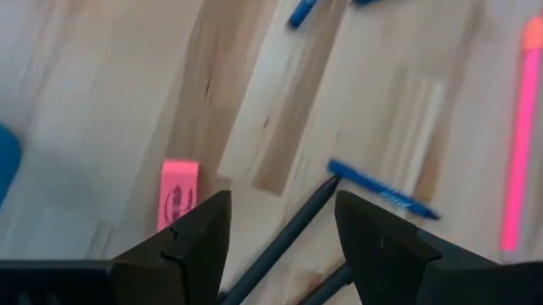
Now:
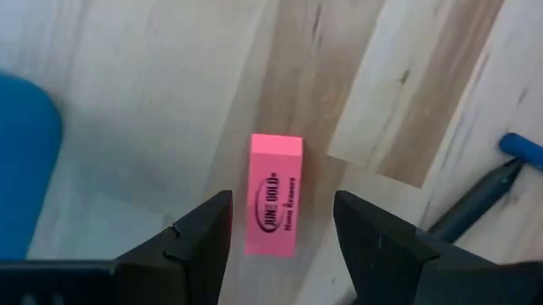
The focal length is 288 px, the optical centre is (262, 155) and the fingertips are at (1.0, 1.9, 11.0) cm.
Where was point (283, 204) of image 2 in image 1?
[185, 208]
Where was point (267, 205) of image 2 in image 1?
[173, 209]
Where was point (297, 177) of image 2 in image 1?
[194, 190]
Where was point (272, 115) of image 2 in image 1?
[178, 148]
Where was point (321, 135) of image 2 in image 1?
[212, 161]
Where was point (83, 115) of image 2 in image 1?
[38, 147]
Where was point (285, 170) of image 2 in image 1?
[186, 184]
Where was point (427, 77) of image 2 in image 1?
[280, 124]
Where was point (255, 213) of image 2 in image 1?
[165, 215]
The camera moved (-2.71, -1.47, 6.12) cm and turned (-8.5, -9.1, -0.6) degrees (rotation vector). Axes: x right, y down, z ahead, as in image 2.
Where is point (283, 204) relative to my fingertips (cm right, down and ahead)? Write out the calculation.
In image 1: (185, 208)
Lens distortion: small
Corrected for the turn = (185, 208) rotated by (8.5, 9.1, 0.6) degrees = (233, 163)
Parallax in x = 233 − 283 = -50 px
Pixels from centre = 233 − 262 = -29 px
Depth = (focal length × move right − pixels from centre × move ahead) / parallax = (288 × (-2.71) − (-29) × 6.12) / (-50) = (-780.48 − (-177.48)) / (-50) = -603 / (-50) = 12.1 cm
Right of the camera = (x − centre x) × depth / focal length = (283 − 262) × 12.1 / 288 = 0.9 cm
Down from the camera = (y − centre y) × depth / focal length = (204 − 155) × 12.1 / 288 = 2.1 cm
From the fingertips = (right, down, depth) − fingertips = (0.9, 2.1, 12.1) − (1.0, 1.9, 11.0) = (-0.1, 0.2, 1.1) cm
Between the fingers? maybe
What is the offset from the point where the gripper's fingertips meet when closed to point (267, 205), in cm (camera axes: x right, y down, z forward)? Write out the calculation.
In image 1: (173, 209)
Lens distortion: small
Corrected for the turn = (173, 209) rotated by (8.5, 9.1, 0.6) degrees = (222, 164)
Parallax in x = 222 − 267 = -45 px
Pixels from centre = 222 − 262 = -40 px
Depth = (focal length × move right − pixels from centre × move ahead) / parallax = (288 × (-2.71) − (-40) × 6.12) / (-45) = (-780.48 − (-244.8)) / (-45) = -535.68 / (-45) = 11.9 cm
Right of the camera = (x − centre x) × depth / focal length = (267 − 262) × 11.9 / 288 = 0.2 cm
Down from the camera = (y − centre y) × depth / focal length = (205 − 155) × 11.9 / 288 = 2.1 cm
From the fingertips = (right, down, depth) − fingertips = (0.2, 2.1, 11.9) − (1.0, 1.9, 11.0) = (-0.8, 0.2, 0.9) cm
Between the fingers? maybe
